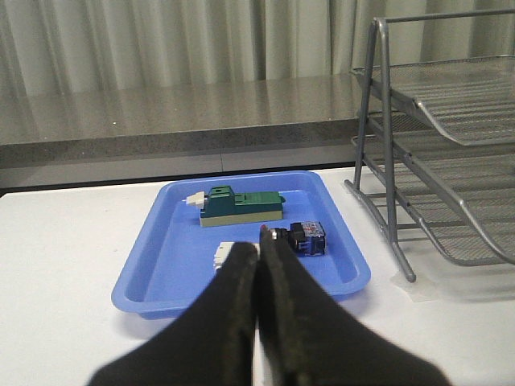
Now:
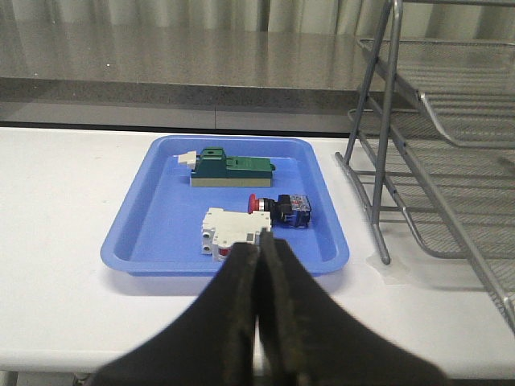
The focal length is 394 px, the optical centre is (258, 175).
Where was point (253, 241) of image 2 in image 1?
hidden
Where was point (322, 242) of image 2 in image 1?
[340, 266]
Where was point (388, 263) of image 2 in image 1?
[413, 280]
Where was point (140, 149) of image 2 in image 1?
[149, 198]
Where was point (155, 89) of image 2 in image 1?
[161, 139]
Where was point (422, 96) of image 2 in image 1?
[420, 103]
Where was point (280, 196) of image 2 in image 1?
[292, 224]
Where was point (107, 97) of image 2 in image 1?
[115, 152]
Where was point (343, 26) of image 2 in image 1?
[338, 68]
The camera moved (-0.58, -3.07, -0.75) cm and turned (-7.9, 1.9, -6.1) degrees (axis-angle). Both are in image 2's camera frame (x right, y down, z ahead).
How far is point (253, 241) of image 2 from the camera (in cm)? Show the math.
Match in image 1: hidden, so can't triangulate
Depth by eye ≈ 42.0 cm
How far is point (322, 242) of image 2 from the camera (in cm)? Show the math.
Match in image 1: (340, 266)
Lens distortion: small
Corrected for the turn = (340, 266) rotated by (7.9, -1.9, 6.1) degrees = (318, 217)
Disparity in y = 217 - 242 = -25 px
Pixels from centre = 217 - 175 = 42 px
Depth = (focal length × move down - pixels from centre × move ahead) / disparity = (394 × (-3.07) - 42 × (-0.75)) / (-25) = (-1209.58 - (-31.5)) / (-25) = -1178.08 / (-25) = 47.1 cm
